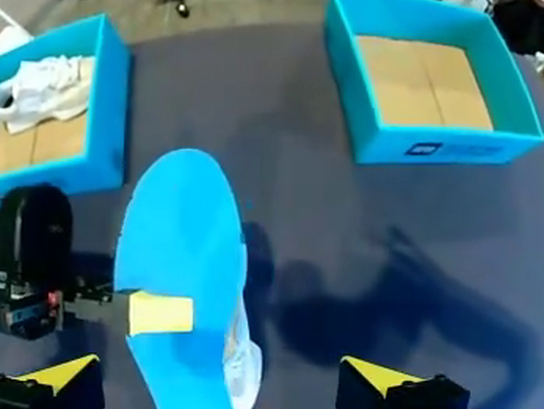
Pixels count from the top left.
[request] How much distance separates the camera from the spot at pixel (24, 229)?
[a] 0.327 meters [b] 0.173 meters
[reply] b
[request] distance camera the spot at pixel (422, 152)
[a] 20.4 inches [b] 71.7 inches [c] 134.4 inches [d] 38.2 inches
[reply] a
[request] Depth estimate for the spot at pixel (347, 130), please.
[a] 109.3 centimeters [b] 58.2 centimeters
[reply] b
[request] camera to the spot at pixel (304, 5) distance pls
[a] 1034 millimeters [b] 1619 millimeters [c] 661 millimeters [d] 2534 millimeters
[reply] b
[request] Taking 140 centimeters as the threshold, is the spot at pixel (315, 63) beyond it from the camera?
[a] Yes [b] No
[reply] b
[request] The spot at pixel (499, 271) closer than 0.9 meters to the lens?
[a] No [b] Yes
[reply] b
